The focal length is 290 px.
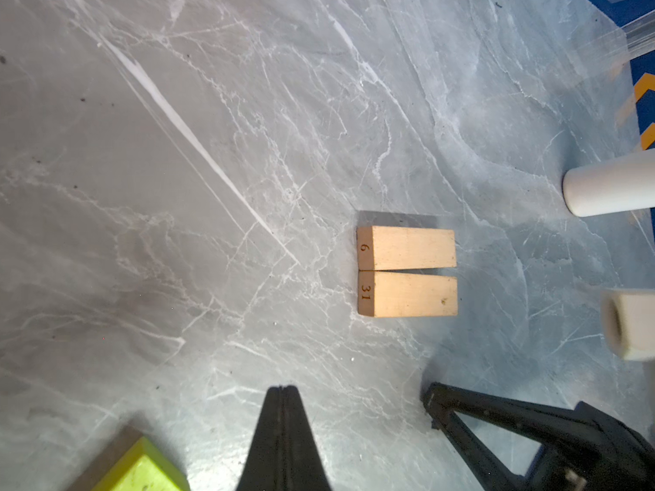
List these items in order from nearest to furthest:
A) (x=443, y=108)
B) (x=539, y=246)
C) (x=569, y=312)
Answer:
1. (x=443, y=108)
2. (x=539, y=246)
3. (x=569, y=312)

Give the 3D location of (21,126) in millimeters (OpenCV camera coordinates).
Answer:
(-120, -44, 97)

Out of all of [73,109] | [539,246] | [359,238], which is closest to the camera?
[73,109]

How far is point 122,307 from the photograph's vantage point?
0.114 meters

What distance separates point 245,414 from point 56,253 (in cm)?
10.8

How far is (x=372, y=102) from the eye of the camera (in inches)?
8.12

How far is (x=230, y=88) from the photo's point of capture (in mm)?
148

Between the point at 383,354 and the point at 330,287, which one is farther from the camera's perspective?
the point at 383,354

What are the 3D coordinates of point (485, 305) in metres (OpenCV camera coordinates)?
(0.125, 0.045, 0.263)

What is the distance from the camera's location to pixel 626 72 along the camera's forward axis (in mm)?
512

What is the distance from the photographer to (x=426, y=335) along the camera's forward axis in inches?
8.67

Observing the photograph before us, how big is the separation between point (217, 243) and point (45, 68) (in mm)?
98

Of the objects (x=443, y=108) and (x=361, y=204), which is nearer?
(x=361, y=204)

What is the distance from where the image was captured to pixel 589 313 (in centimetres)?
36.9

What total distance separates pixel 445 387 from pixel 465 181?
150mm

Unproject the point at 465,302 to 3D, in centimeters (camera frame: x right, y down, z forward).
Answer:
(10.4, 4.1, 24.8)

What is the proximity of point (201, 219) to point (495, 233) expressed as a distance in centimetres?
24.9

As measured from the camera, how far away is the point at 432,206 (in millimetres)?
234

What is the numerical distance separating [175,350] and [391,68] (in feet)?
0.727

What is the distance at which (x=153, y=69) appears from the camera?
0.414 ft

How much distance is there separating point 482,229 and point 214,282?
22.7 centimetres

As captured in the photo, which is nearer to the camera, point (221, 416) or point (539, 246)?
point (221, 416)

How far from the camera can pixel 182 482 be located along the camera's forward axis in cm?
11.8
